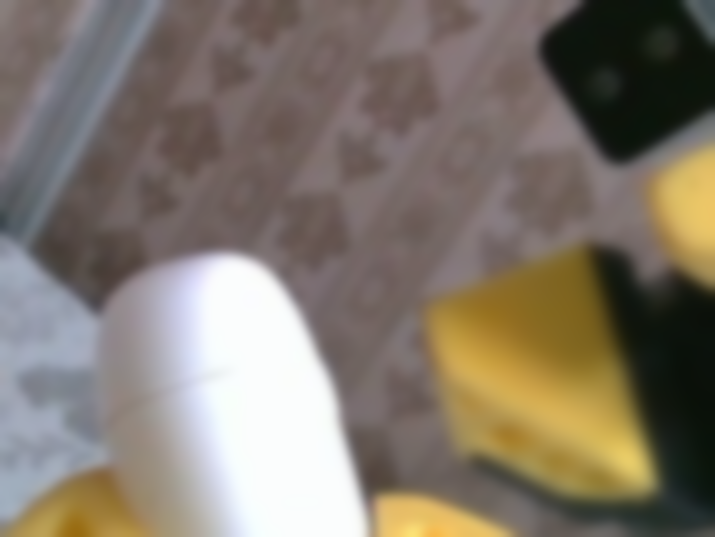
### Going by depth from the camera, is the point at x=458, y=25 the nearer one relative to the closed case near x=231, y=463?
No.

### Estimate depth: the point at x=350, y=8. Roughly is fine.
Approximately 78 cm.

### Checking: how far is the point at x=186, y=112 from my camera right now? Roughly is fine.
Approximately 84 cm.

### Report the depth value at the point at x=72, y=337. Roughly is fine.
Approximately 75 cm.

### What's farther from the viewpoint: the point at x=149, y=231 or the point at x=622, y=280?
The point at x=149, y=231.

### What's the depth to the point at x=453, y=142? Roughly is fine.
Approximately 76 cm.

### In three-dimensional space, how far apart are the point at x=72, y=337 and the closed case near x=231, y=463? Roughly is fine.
Approximately 71 cm.

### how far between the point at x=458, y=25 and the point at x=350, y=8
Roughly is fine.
Approximately 9 cm.

